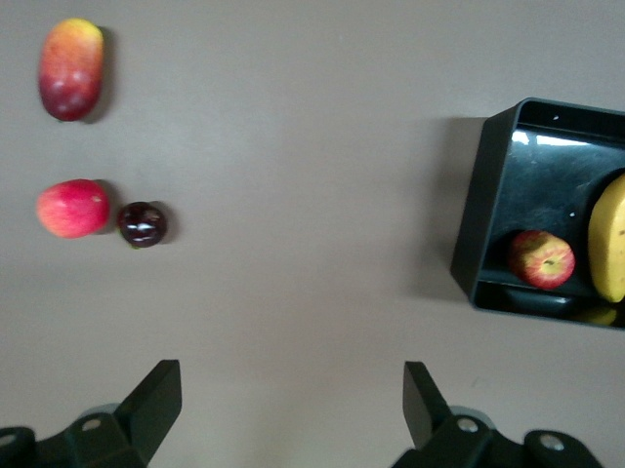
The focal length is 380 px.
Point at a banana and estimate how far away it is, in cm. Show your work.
Location: (606, 226)
Edges: (606, 188), (606, 298)
Apparent span = 298 - 188 = 110 px
Actual span ≈ 15.0 cm
Distance = focal length · actual span / apparent span = 380 · 15.0 / 110 = 51.8 cm
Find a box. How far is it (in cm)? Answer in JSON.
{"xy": [550, 155], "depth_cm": 50.2}
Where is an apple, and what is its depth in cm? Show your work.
Location: (541, 258)
Edges: (529, 282), (552, 235)
Apparent span = √((552 - 529)² + (282 - 235)²) = 52 px
Actual span ≈ 6.5 cm
Distance = focal length · actual span / apparent span = 380 · 6.5 / 52 = 47.5 cm
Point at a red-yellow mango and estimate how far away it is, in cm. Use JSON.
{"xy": [72, 53], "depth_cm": 44.0}
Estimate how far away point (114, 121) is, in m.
0.499
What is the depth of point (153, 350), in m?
0.569
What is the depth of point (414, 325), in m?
0.556
